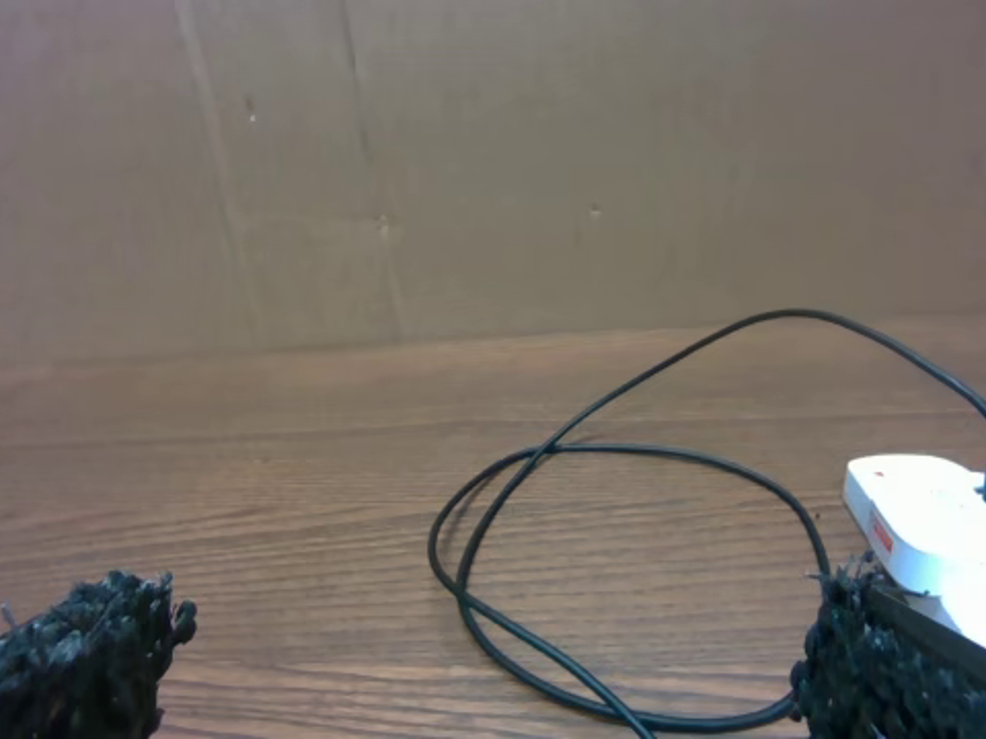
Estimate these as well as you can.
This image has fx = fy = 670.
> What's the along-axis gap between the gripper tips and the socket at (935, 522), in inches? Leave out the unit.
6.2
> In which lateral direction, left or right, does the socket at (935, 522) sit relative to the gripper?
right
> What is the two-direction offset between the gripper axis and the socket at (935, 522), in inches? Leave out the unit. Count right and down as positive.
(7.3, 4.2)
